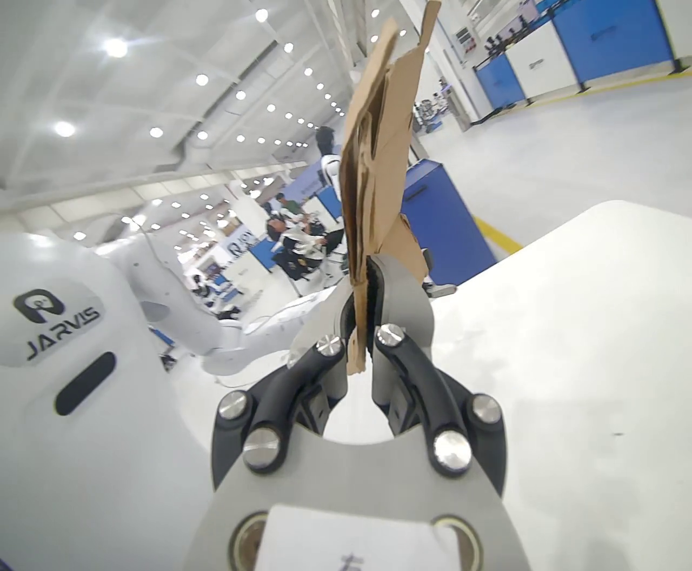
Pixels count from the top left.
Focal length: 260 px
Work out how far pixel column 618, row 292 is from the camera's viewpoint. Roughly is fine.
Answer: It's 45 cm away.
Work out how far pixel column 207, row 344 is from the camera's viewpoint. Roughly is fine.
Answer: It's 51 cm away.
Work out how far pixel column 181, row 75 is from the camera's viewpoint. Roughly is fine.
Answer: It's 391 cm away.
